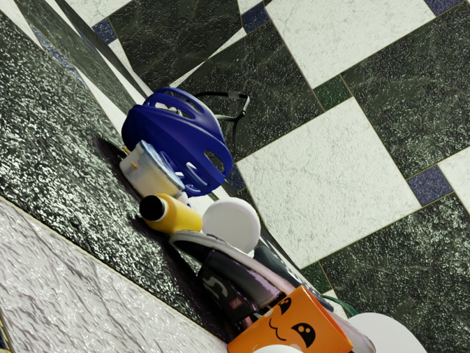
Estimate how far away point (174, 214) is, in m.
0.76
